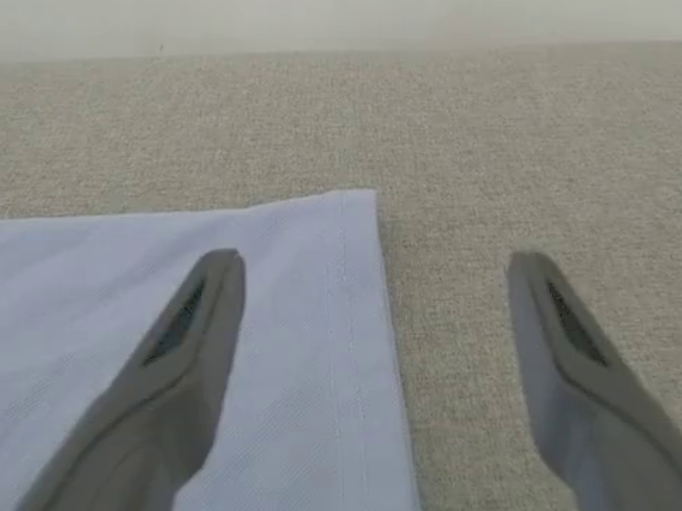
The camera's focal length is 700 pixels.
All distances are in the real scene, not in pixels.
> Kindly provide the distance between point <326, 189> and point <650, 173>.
about 133 millimeters
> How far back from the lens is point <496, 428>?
about 198 millimeters
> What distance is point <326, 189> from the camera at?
about 276 millimeters
